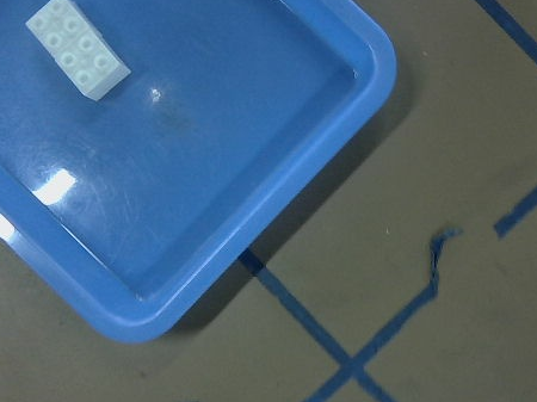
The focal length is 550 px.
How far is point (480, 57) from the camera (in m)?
0.375
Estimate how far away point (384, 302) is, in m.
0.376
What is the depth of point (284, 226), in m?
0.379
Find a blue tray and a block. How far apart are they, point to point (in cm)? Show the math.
Blue tray: at (129, 196), depth: about 38.3 cm
Block: at (63, 29), depth: about 36.5 cm
Offset in the image plane: about 11.7 cm
Depth offset = 38.3 - 36.5 = 1.8 cm
Straight-line distance = sqrt(offset in the image plane^2 + depth offset^2) = sqrt(11.7^2 + 1.8^2) = 11.8 cm
